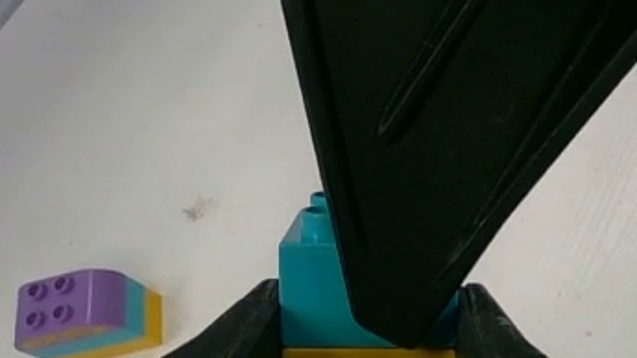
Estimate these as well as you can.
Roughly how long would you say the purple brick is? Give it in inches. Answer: approximately 2.2 in
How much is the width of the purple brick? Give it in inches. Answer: approximately 1.3 in
